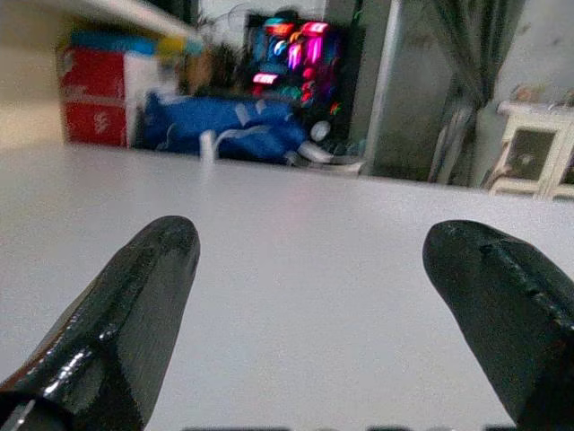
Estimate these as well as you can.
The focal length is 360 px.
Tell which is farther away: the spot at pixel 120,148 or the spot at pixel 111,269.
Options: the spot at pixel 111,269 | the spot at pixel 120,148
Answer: the spot at pixel 120,148
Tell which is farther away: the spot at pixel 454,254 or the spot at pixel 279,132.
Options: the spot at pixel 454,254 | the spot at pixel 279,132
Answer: the spot at pixel 279,132
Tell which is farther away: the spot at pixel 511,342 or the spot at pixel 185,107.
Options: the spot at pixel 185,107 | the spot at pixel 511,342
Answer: the spot at pixel 185,107
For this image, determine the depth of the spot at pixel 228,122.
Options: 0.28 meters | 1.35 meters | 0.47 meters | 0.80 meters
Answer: 0.80 meters
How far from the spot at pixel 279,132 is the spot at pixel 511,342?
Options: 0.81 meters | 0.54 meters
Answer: 0.81 meters
